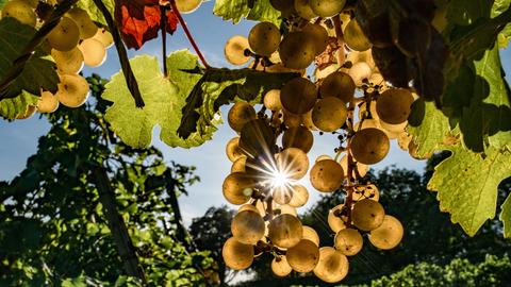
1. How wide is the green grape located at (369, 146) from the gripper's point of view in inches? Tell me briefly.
Approximately 0.6 inches.
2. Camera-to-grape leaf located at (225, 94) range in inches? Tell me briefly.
Roughly 15.1 inches.
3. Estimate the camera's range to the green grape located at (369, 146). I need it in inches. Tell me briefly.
13.8 inches.
